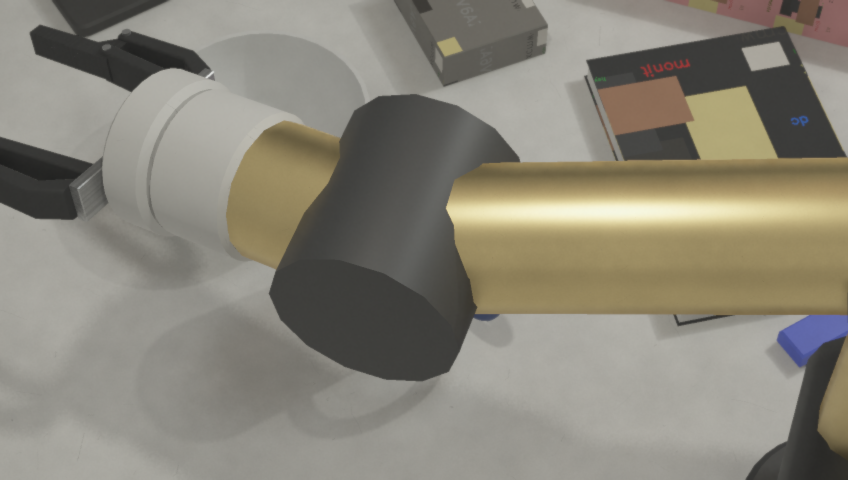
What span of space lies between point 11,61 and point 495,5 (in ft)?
1.07

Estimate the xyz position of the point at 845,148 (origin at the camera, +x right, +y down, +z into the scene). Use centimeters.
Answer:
(27.3, -5.9, 107.7)

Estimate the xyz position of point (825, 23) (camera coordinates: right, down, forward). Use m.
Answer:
(0.269, -0.145, 1.116)

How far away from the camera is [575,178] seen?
68.3 cm

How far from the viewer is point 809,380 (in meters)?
0.84

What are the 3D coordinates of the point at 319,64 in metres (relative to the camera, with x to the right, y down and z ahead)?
(-0.067, -0.113, 1.067)

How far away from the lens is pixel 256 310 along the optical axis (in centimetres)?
100.3

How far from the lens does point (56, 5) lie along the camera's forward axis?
1142 mm

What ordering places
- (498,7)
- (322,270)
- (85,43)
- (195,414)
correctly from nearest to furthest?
(322,270), (85,43), (195,414), (498,7)

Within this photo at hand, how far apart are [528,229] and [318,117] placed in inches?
16.56

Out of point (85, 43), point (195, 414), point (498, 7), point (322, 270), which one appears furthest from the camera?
point (498, 7)

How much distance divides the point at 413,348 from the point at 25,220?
1.399 feet

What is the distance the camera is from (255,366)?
3.217 ft

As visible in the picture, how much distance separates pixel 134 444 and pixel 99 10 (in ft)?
1.08

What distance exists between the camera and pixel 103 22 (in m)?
1.13

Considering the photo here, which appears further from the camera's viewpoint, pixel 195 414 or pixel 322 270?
pixel 195 414

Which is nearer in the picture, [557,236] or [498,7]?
[557,236]

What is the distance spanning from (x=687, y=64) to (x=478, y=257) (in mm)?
458

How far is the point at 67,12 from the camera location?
112.9 cm

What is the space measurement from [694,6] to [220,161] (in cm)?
52.0

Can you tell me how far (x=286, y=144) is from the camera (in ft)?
2.37

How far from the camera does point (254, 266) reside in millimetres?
1022
